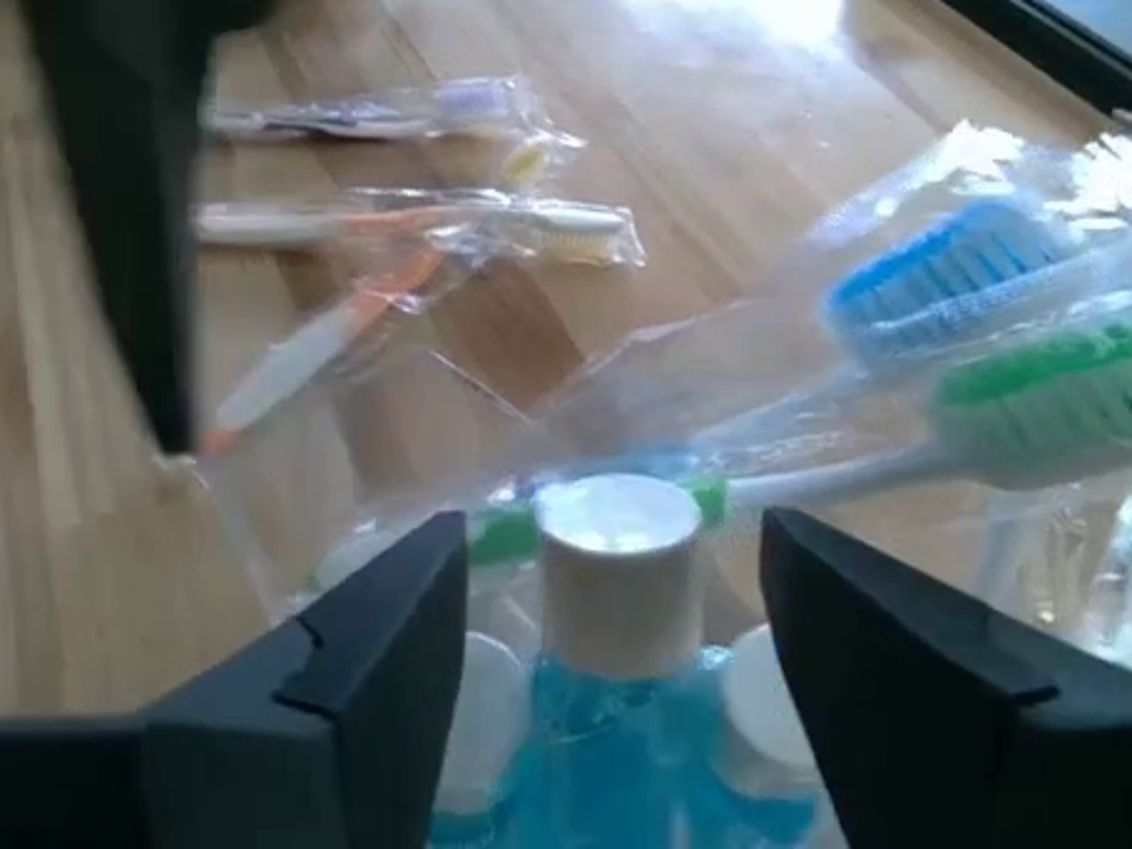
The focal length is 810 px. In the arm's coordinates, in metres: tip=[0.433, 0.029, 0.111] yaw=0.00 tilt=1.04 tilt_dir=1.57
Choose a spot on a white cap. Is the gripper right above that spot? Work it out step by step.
White cap: at (620, 521)
Where the gripper would land: (628, 536)
Gap right in the picture: about -0.002 m
Gap up in the picture: about -0.006 m
Picture right, in the arm's axes = (cos(yaw), sin(yaw)) = (cos(0.00), sin(0.00)) = (1.000, 0.000)
Picture up, in the arm's axes = (-sin(yaw), cos(yaw)) = (0.000, 1.000)
Move = gap right * picture right + gap up * picture up = -0.002 * (1.000, 0.000) + (-0.006) * (0.000, 1.000) = (-0.002, -0.006) m
Target = tip + move = (0.433, 0.029) + (-0.002, -0.006) = (0.431, 0.023) m
Length of the move = sqrt((-0.002)^2 + (-0.006)^2) = 0.006 m
Lined up (within 0.02 m)? 0.006 < 0.02, so yes
